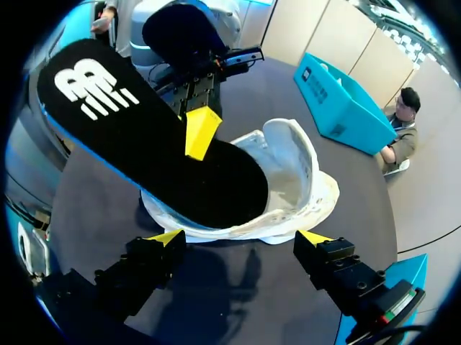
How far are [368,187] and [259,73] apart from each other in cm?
53.6

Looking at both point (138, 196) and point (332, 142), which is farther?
point (332, 142)

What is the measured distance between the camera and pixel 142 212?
0.191 m

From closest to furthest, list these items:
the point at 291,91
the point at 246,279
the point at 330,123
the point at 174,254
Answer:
the point at 174,254, the point at 246,279, the point at 330,123, the point at 291,91

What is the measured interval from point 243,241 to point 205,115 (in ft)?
0.579

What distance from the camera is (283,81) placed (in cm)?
47.7

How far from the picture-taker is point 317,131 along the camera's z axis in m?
0.369

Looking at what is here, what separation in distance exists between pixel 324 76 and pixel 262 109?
0.759ft

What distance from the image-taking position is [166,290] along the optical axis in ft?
0.487

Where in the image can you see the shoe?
(299, 180)

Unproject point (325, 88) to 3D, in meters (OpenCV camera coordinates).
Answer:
(0.241, -0.250, 0.327)

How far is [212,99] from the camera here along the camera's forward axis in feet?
0.358

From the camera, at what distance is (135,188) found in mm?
204

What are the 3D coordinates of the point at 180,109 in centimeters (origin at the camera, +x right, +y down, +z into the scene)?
(-5.1, -5.7, 11.3)

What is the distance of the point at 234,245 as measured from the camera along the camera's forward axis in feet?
0.664

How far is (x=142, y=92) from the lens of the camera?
67 millimetres

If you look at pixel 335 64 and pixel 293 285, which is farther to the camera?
pixel 335 64
